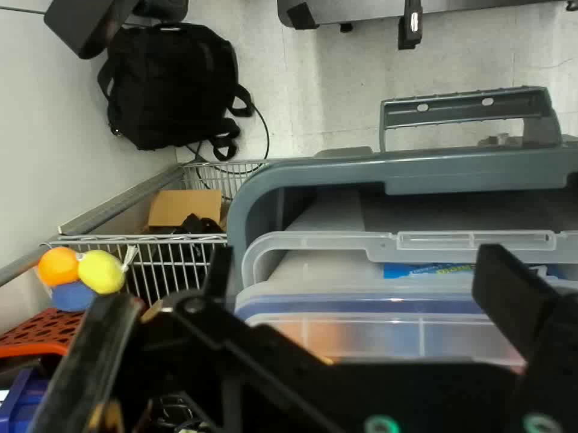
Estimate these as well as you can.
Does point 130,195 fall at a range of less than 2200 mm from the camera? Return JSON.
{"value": true}
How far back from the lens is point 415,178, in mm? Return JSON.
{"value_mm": 353}
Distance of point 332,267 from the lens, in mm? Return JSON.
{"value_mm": 387}
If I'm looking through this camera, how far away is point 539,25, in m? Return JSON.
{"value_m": 1.126}
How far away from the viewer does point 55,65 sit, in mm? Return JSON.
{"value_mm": 952}
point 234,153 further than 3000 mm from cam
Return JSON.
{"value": false}
